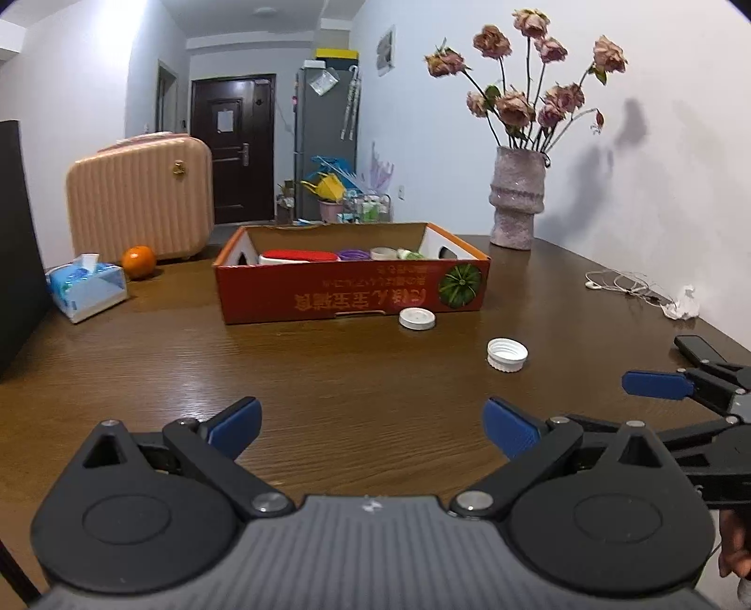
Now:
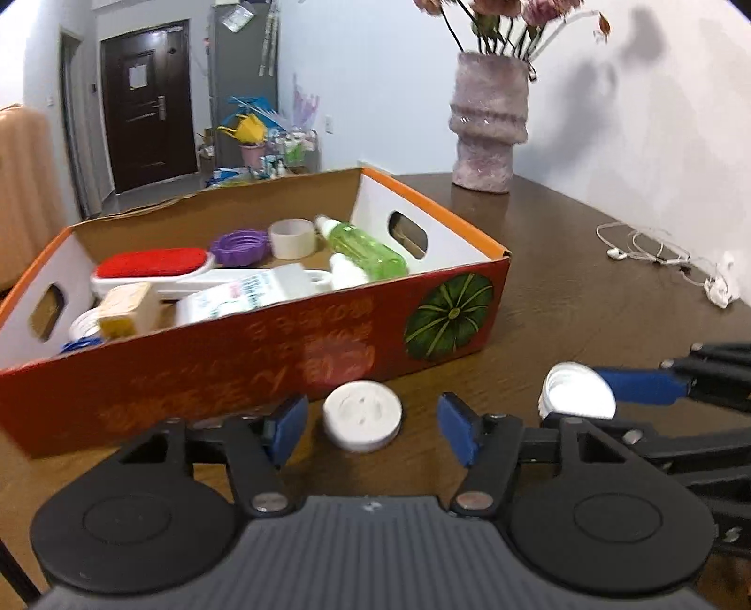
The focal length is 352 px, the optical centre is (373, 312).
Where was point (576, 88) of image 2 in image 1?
[586, 170]
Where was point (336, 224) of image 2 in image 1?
[409, 252]
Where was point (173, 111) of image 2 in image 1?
[256, 159]
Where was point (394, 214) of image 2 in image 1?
[443, 248]
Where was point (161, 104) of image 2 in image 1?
[245, 151]
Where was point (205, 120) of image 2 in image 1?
[287, 173]
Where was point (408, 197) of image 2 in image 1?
[450, 239]
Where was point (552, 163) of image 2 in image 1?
[569, 231]
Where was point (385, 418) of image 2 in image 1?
[427, 318]
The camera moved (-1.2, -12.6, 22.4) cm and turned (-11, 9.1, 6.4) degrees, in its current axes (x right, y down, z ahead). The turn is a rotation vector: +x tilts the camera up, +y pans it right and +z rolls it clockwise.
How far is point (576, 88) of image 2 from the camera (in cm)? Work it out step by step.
Same point in image 1: (586, 170)
Lens distortion: too large to triangulate
Depth ≈ 49.7 cm
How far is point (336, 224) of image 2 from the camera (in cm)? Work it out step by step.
Same point in image 1: (409, 252)
Lens distortion: small
Without the rotation = (409, 252) rotated by (11, -9.1, -6.4) degrees = (342, 179)
Disparity in y = 179 - 224 = -45 px
Pixels from centre = 179 - 312 = -133 px
Depth = (focal length * move down - pixels from centre * move ahead) / disparity = (352 * (-12.6) - (-133) * 22.4) / (-45) = (-4435.2 - (-2979.2)) / (-45) = -1456 / (-45) = 32.4 cm
